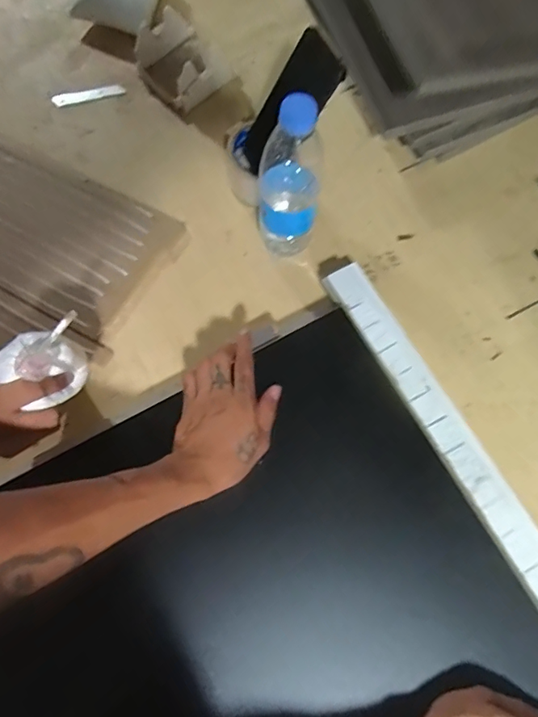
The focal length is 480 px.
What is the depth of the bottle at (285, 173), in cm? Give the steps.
Opposite edges: (296, 92), (282, 255)
Real size: about 17.4 cm
Size in the image = sqrt((296 - 282)^2 + (255 - 92)^2) = 164 px
Depth = focal length * real size / size in the image = 480 * 17.4 / 164 = 50.9 cm
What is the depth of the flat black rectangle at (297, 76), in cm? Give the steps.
Opposite edges: (327, 43), (253, 174)
Real size: about 17.1 cm
Size in the image = sqrt((327 - 253)^2 + (174 - 43)^2) = 150 px
Depth = focal length * real size / size in the image = 480 * 17.1 / 150 = 54.7 cm
